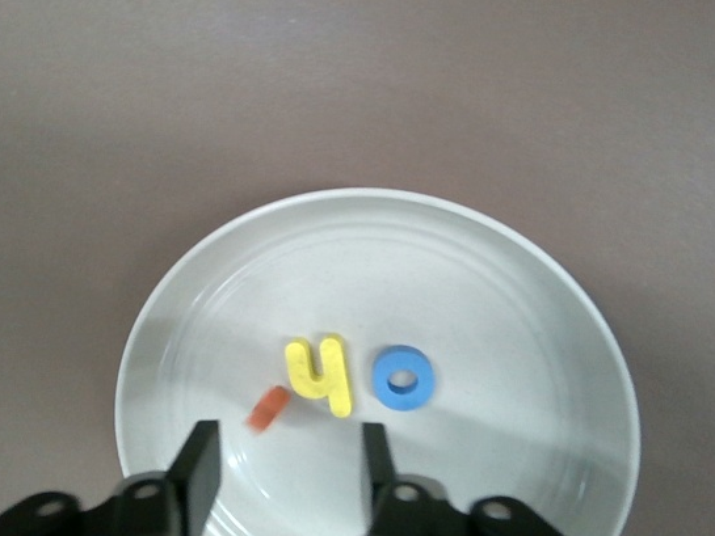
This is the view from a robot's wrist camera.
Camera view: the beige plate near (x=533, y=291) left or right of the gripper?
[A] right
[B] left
[A] right

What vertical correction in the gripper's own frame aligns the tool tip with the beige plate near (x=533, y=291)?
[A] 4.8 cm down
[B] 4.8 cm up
[B] 4.8 cm up

